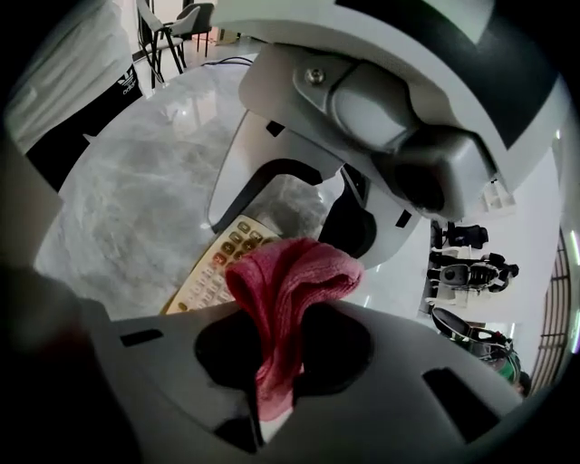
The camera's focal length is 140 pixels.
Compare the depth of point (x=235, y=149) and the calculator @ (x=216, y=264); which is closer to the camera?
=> Point (x=235, y=149), it seems.
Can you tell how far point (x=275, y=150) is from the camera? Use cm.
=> 7.5 cm, roughly.
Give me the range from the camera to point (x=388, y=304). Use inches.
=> I'd estimate 7.6 in.
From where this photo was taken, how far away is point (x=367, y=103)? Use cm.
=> 3.6 cm.
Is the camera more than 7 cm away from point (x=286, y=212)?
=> yes
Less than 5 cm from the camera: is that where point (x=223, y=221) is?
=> no
